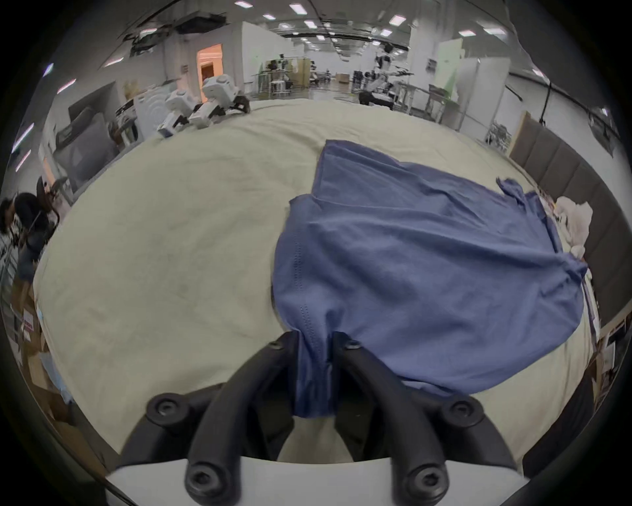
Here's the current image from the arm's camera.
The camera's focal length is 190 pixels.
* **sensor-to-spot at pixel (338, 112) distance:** 49.4 cm
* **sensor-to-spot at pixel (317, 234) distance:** 17.5 cm
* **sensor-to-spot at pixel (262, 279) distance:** 13.6 cm
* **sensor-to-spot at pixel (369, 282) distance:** 15.2 cm
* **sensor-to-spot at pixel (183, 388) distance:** 8.2 cm
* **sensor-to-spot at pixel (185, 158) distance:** 28.7 cm
